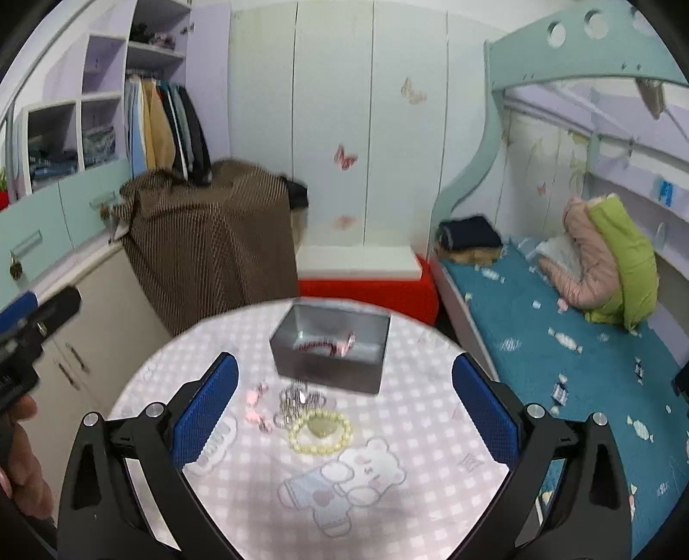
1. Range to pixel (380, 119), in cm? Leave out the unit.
115.3
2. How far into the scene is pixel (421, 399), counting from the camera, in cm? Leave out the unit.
31.1
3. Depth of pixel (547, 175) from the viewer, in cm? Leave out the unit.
118.6
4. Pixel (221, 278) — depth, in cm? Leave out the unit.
72.7
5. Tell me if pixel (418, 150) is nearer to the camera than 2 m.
Yes
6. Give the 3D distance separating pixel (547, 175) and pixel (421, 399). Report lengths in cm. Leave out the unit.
164.7
